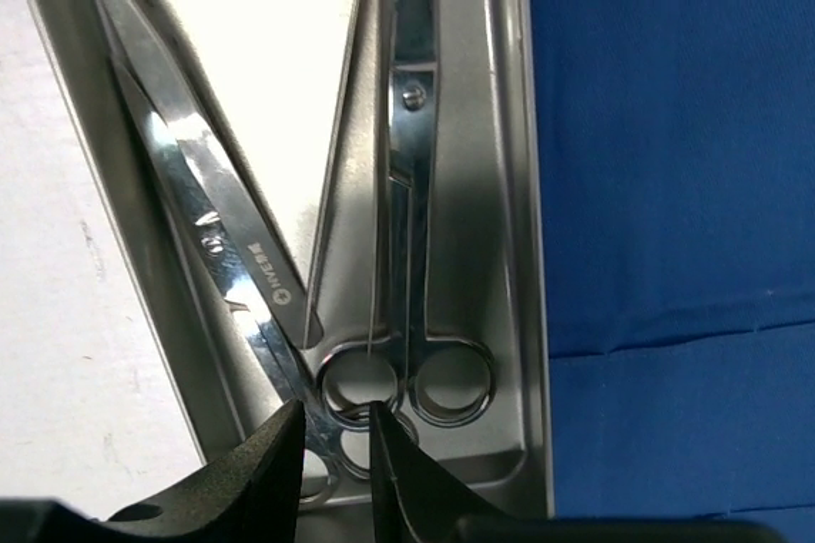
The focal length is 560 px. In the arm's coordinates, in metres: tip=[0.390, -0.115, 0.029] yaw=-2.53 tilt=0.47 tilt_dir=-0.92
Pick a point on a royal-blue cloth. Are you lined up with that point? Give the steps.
Royal-blue cloth: pixel (677, 103)
Going straight down, the gripper lands at: (338, 384)
Offset right in the picture ≈ 0.080 m
Offset up in the picture ≈ 0.077 m
Picture right, in the arm's axes = (cos(yaw), sin(yaw)) = (cos(-2.53), sin(-2.53)) = (-0.819, -0.574)
Picture up, in the arm's axes = (-sin(yaw), cos(yaw)) = (0.574, -0.819)
Move = offset right × picture right + offset up × picture up = 0.080 × (-0.819, -0.574) + 0.077 × (0.574, -0.819) = (-0.021, -0.109) m
Goal = tip + move = (0.390, -0.115) + (-0.021, -0.109) = (0.369, -0.224) m
Distance to move = √((-0.021)² + (-0.109)²) = 0.111 m
Lined up (within 0.02 m)? 0.111 ≥ 0.02, so no
